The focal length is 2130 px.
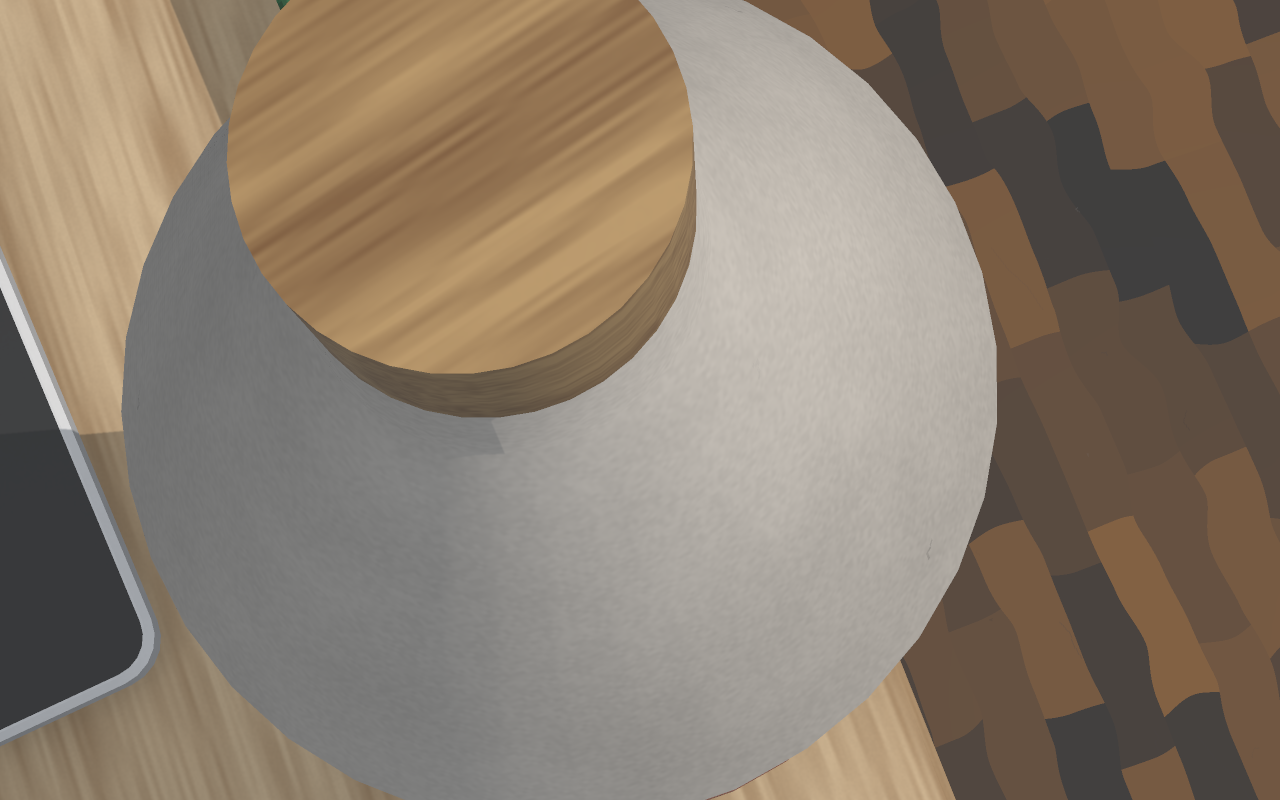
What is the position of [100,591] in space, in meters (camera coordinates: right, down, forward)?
(-0.111, 0.039, 0.439)

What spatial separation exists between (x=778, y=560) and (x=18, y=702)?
0.29m

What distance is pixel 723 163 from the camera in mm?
168

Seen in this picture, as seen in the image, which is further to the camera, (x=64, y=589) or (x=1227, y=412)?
(x=1227, y=412)

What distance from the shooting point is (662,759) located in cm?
19.8

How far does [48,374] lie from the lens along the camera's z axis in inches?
17.68

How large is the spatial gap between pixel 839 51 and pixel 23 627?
85.0cm

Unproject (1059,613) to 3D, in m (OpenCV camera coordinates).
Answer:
(0.227, 0.115, 1.153)

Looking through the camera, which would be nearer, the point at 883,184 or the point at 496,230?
the point at 496,230

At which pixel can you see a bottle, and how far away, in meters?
[557, 394], 0.146 meters

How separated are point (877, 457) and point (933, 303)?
0.02 metres

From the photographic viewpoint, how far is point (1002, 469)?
116.8 cm

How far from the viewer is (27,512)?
442 millimetres

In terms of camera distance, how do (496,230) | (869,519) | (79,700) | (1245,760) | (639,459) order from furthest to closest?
(1245,760) > (79,700) > (869,519) > (639,459) > (496,230)

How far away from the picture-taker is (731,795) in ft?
1.42

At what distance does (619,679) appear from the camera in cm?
18.6

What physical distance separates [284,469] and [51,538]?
28.2 centimetres

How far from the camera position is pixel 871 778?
433mm
